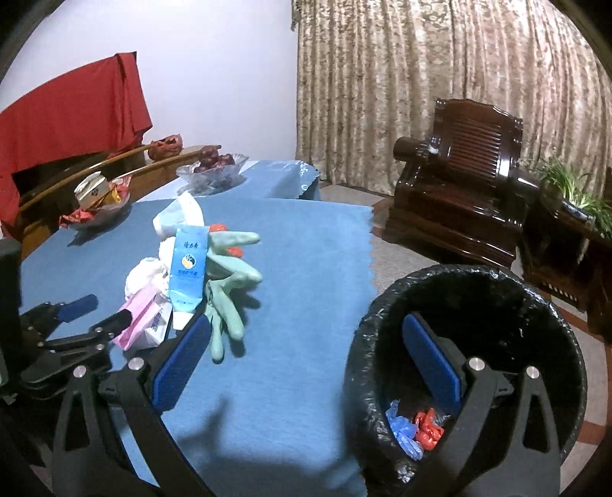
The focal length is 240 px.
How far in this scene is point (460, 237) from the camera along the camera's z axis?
1038mm

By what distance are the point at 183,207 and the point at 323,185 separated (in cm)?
217.0

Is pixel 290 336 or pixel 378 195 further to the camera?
pixel 378 195

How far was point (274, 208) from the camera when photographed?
0.55 m

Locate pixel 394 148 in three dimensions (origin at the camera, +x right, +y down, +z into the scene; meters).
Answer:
(0.476, -0.555, 1.128)

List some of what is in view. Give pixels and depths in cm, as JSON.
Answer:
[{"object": "black-lined bin", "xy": [497, 287], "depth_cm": 26.6}]

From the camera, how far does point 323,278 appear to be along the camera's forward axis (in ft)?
1.14

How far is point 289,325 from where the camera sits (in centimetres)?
27.3

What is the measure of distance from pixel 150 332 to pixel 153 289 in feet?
0.18

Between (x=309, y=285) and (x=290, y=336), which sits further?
(x=309, y=285)

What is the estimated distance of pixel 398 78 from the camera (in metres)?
1.52

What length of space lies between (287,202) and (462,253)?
1007 mm

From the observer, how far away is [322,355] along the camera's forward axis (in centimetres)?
23.5

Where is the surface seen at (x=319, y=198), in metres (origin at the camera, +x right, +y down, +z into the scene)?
(0.066, -0.275, 1.222)

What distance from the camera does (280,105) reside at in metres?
2.16

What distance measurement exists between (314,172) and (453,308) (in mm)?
916

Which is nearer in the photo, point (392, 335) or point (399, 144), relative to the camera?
point (392, 335)

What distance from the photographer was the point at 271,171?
91.5cm
